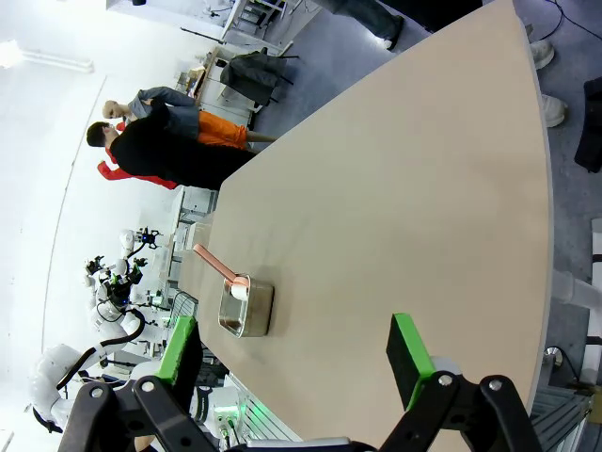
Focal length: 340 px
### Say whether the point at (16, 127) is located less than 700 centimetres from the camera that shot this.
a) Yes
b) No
a)

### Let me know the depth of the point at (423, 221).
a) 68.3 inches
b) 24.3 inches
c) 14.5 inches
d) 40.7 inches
c)

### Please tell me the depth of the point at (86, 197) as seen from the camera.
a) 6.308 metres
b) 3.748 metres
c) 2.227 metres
b)

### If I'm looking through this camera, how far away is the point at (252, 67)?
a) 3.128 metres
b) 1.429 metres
a)

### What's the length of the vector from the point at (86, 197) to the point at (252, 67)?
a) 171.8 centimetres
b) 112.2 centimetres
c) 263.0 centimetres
c)

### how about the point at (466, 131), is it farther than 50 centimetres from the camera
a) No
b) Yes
a)

